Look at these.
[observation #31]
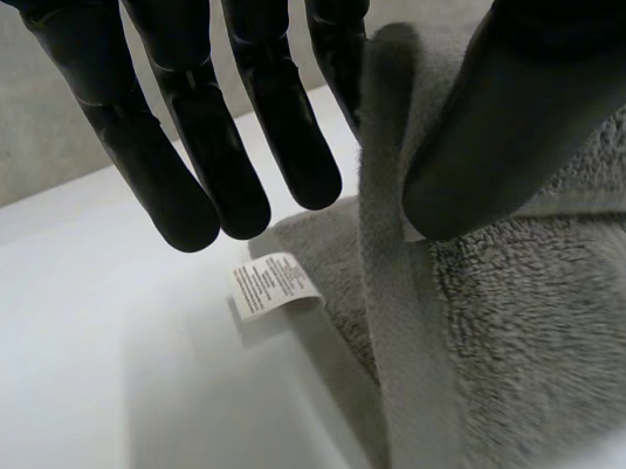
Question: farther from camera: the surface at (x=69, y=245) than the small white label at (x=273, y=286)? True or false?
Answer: true

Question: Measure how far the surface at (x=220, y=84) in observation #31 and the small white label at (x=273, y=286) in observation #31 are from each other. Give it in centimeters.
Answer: 44.9 cm

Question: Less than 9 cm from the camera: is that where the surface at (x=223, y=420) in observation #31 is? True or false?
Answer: false

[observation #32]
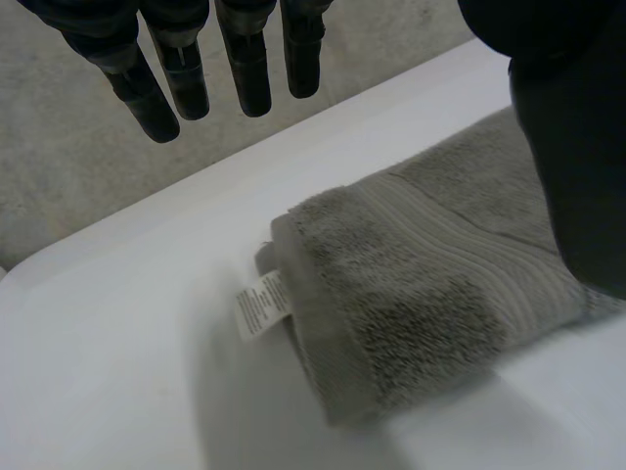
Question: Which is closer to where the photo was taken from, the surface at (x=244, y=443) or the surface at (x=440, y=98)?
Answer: the surface at (x=244, y=443)

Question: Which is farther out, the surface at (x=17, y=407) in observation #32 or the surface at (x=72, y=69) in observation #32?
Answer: the surface at (x=72, y=69) in observation #32

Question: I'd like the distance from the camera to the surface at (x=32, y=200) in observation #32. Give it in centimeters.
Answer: 53.5 cm

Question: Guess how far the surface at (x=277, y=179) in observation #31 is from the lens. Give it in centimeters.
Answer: 39.7 cm

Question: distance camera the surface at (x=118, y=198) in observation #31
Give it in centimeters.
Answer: 47.3 cm

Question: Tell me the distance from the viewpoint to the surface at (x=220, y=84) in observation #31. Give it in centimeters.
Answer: 62.4 cm

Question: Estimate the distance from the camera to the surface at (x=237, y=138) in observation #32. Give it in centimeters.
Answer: 61.3 cm

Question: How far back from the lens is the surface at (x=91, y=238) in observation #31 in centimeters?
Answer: 40.0 cm

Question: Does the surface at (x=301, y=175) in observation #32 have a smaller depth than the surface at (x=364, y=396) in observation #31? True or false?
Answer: false

